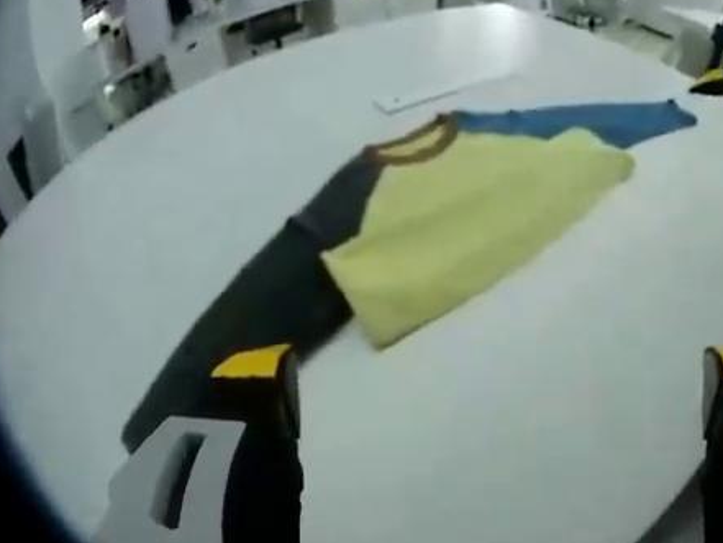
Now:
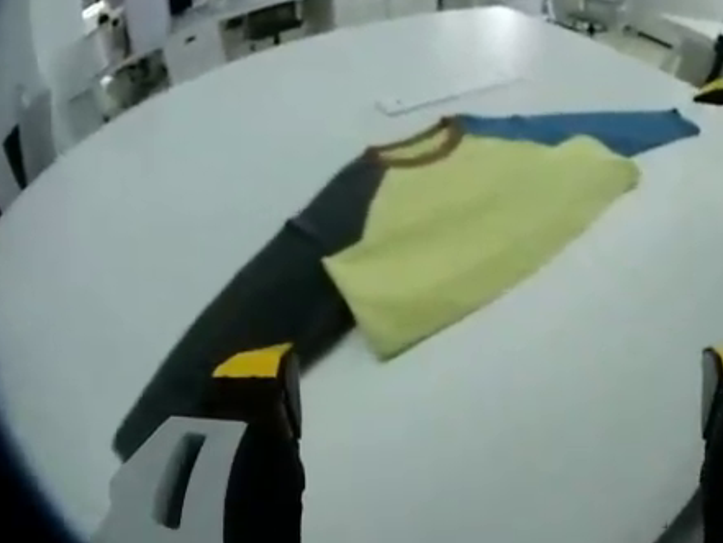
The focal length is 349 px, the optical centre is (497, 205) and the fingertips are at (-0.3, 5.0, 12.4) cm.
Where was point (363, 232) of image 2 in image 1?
[360, 227]
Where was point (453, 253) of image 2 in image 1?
[448, 245]
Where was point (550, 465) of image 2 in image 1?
[543, 453]
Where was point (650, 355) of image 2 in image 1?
[645, 345]
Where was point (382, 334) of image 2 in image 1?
[379, 324]
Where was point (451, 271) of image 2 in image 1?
[447, 263]
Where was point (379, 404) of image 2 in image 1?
[375, 392]
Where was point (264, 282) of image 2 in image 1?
[266, 278]
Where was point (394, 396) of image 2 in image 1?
[390, 384]
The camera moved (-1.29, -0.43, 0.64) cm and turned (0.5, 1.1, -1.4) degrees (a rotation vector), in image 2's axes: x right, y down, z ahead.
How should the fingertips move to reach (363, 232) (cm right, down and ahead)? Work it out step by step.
Same point in image 1: (360, 227)
Lens distortion: too large to triangulate
Estimated depth ≈ 32.2 cm
Right of the camera ≈ -13.1 cm
Down from the camera ≈ 2.6 cm
Offset = (right, down, depth) − fingertips = (-13.1, 2.6, 32.2) − (-0.3, 5.0, 12.4) = (-12.8, -2.4, 19.8) cm
If I closed now, would that point be between the fingertips? no
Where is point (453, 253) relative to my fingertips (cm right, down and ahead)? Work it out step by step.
Same point in image 1: (448, 245)
Lens distortion: small
Corrected for the turn = (448, 245) rotated by (-0.5, -1.1, 1.4) degrees = (440, 247)
Disparity in x = 440 − 453 = -13 px
Pixels from centre = 440 − 497 = -57 px
Depth = (focal length × move right − pixels from centre × move ahead) ÷ disparity = (349 × (-1.29) − (-57) × 0.64) ÷ (-13) = (-450.21 − (-36.48)) ÷ (-13) = -413.73 ÷ (-13) = 31.8 cm
Right of the camera = (x − centre x) × depth ÷ focal length = (453 − 497) × 31.8 ÷ 349 = -4.0 cm
Down from the camera = (y − centre y) × depth ÷ focal length = (253 − 205) × 31.8 ÷ 349 = 4.4 cm
Offset = (right, down, depth) − fingertips = (-4.0, 4.4, 31.8) − (-0.3, 5.0, 12.4) = (-3.7, -0.6, 19.4) cm
If I closed now, would that point be between the fingertips? no
